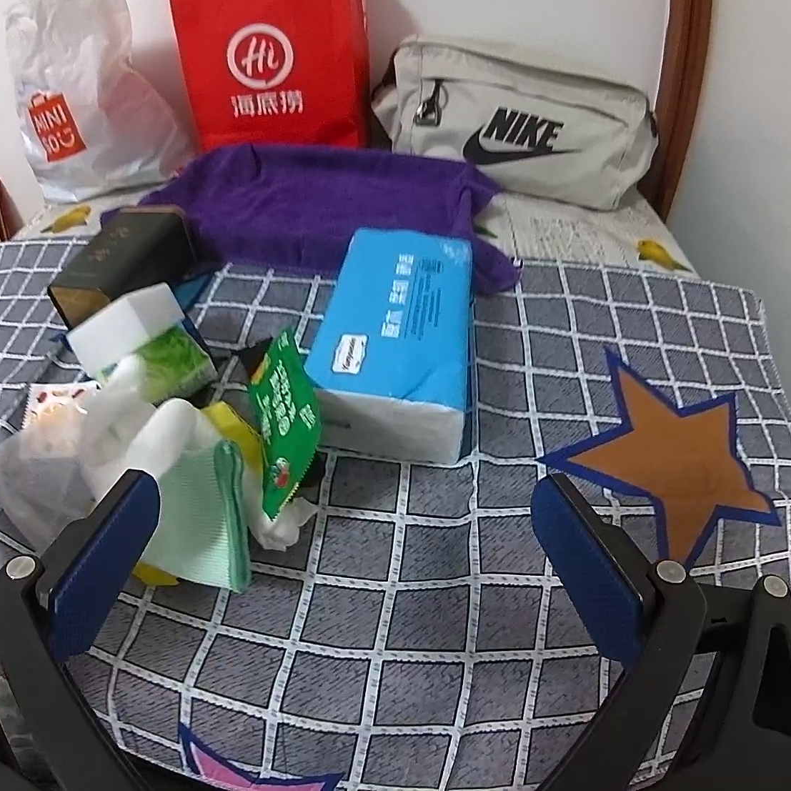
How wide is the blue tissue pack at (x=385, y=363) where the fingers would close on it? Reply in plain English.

For the blue tissue pack at (x=385, y=363), the width is 8.4 centimeters.

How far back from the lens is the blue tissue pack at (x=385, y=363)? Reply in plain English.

In this image, the depth of the blue tissue pack at (x=385, y=363) is roughly 22.8 centimeters.

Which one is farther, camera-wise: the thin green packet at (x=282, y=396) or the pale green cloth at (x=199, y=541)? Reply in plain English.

For the thin green packet at (x=282, y=396) versus the pale green cloth at (x=199, y=541), the deeper object is the thin green packet.

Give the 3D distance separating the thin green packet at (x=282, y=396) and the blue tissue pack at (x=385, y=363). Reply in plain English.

Going straight from the thin green packet at (x=282, y=396) to the blue tissue pack at (x=385, y=363) covers 5.8 centimeters.

